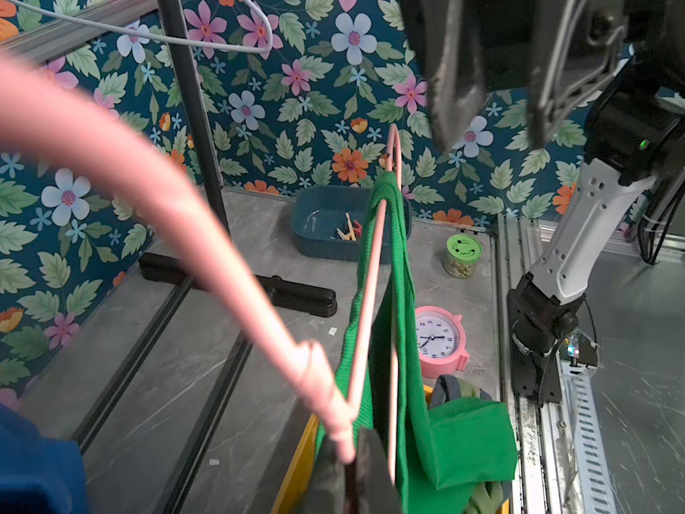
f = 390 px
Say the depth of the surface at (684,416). 58.1 cm
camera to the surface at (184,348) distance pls 68.1 cm
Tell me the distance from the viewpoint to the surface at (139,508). 52.3 cm
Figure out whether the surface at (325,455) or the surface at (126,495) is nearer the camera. the surface at (325,455)
